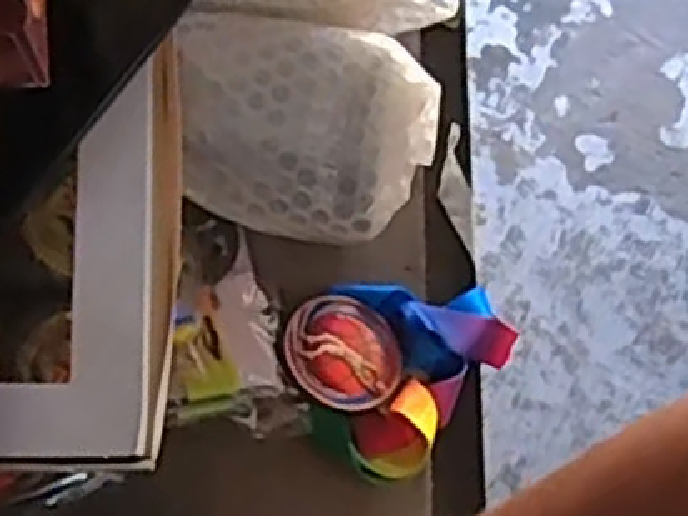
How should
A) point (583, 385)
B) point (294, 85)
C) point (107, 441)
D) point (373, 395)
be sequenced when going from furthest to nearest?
point (583, 385) → point (373, 395) → point (294, 85) → point (107, 441)

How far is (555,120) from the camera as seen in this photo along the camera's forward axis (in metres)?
1.499

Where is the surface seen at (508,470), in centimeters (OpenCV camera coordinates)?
(20.0, 25.9, 136.5)

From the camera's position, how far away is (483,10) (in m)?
1.522

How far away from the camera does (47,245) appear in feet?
1.352

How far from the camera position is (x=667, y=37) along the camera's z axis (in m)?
1.557

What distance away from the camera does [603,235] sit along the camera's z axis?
1.462m

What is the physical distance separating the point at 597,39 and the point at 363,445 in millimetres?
1107

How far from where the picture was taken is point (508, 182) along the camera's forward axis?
4.816 ft

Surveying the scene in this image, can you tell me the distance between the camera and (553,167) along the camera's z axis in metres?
1.481

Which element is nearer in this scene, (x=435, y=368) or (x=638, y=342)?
(x=435, y=368)

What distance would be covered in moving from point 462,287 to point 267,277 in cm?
11.0

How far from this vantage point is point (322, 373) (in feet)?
1.837

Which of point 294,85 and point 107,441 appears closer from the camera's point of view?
point 107,441

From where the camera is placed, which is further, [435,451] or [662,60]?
[662,60]

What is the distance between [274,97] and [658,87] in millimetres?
1125

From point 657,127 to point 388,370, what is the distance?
1.043 m

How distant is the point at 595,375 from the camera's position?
1.414 meters

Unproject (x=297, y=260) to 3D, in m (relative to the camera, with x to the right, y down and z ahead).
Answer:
(-0.025, 0.001, 0.592)

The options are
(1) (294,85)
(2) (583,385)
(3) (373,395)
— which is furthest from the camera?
(2) (583,385)

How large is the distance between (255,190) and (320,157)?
0.034 metres

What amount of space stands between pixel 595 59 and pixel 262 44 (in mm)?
1109

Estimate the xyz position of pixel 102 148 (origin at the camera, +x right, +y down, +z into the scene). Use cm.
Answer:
(-9.2, -4.2, 41.8)
